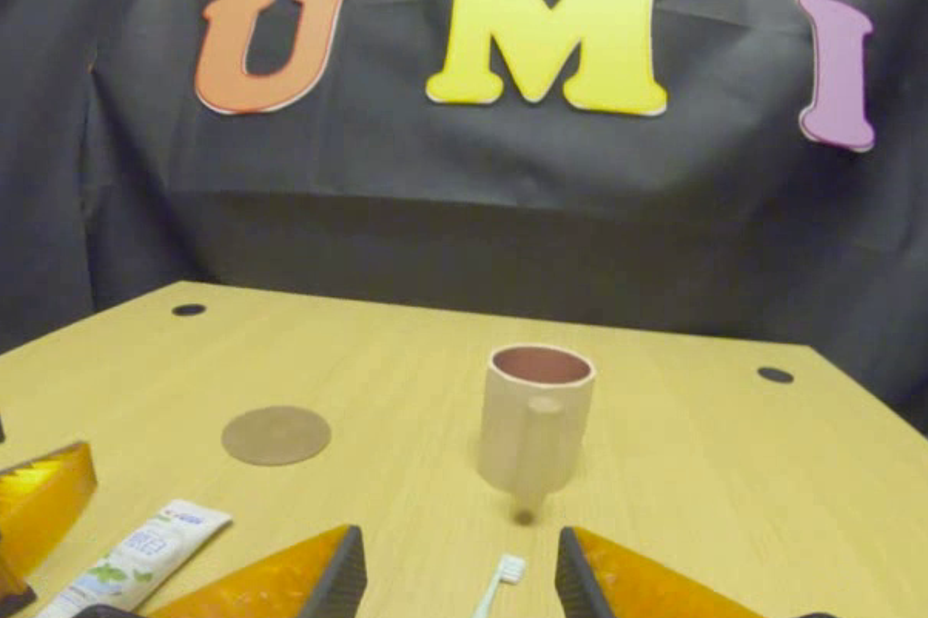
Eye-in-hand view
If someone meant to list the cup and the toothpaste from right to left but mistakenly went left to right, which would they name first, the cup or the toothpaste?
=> The toothpaste
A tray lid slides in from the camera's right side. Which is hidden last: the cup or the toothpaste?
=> The toothpaste
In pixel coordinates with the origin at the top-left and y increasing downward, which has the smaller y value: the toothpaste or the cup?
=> The cup
